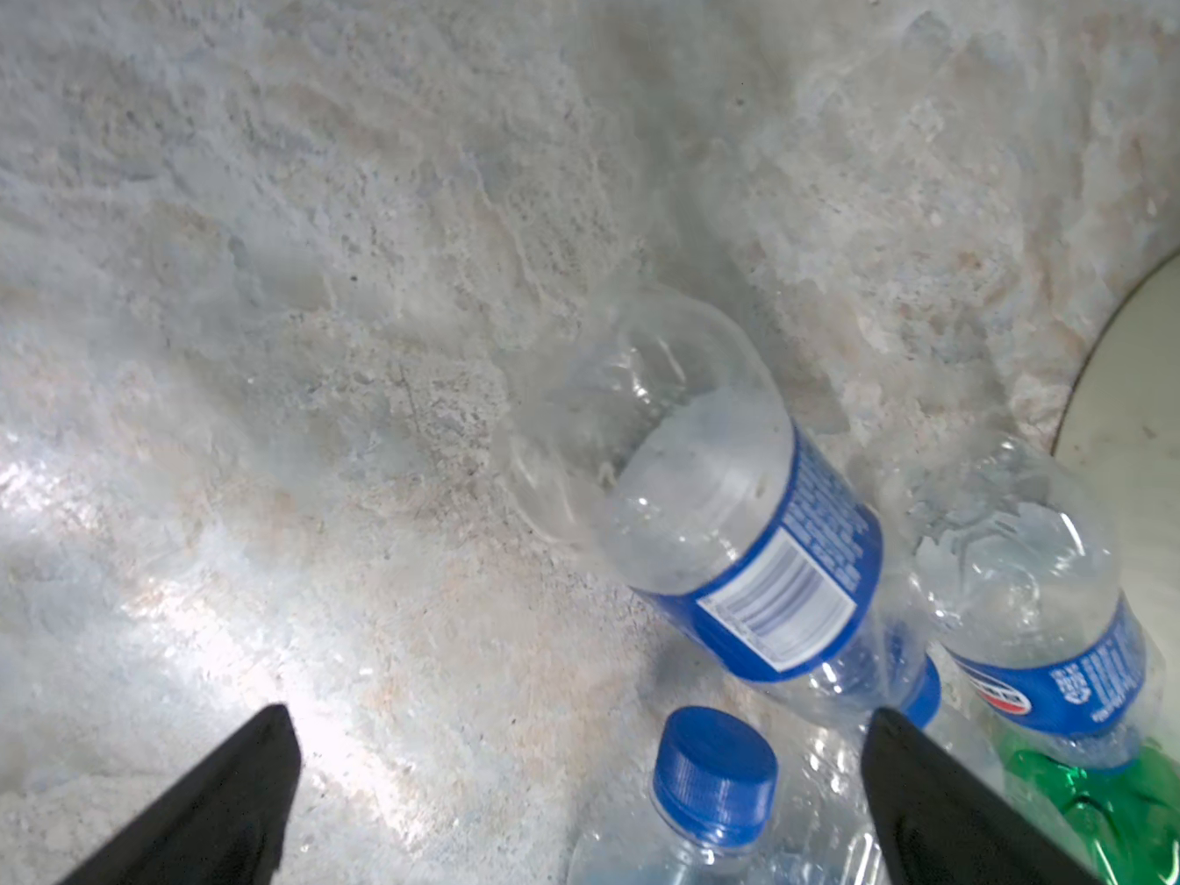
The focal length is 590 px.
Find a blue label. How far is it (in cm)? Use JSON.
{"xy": [775, 616], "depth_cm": 13.1}
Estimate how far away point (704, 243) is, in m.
0.17
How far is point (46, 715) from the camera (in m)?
0.13
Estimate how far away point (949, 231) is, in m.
0.21
